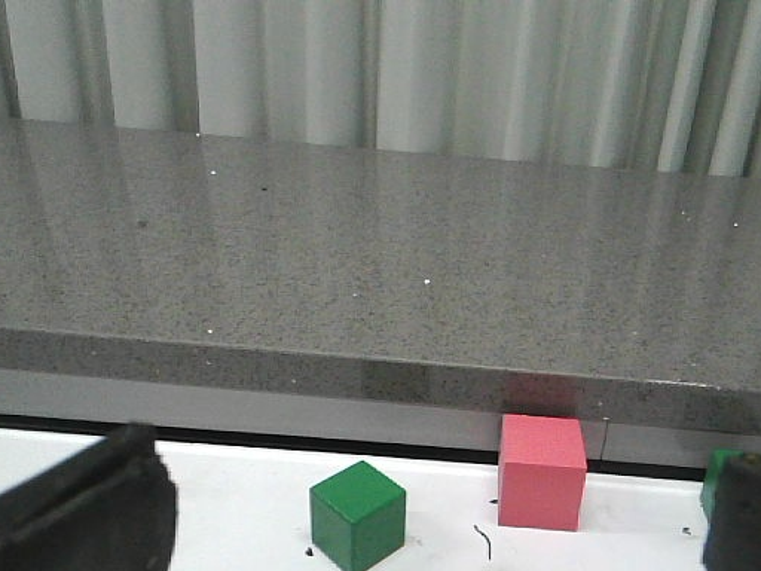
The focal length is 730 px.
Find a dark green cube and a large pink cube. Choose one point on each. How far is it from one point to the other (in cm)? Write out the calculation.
Dark green cube: at (357, 506), depth ~ 47.9 cm
Large pink cube: at (541, 469), depth ~ 51.4 cm
Offset across the image ~ 12.6 cm
Depth offset = 51.4 - 47.9 = 3.5 cm
Straight-line distance = sqrt(offset across the image**2 + depth offset**2) = sqrt(12.6**2 + 3.5**2) = 13.1 cm
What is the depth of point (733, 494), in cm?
8.7
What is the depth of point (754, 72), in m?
1.06
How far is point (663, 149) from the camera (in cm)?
111.3
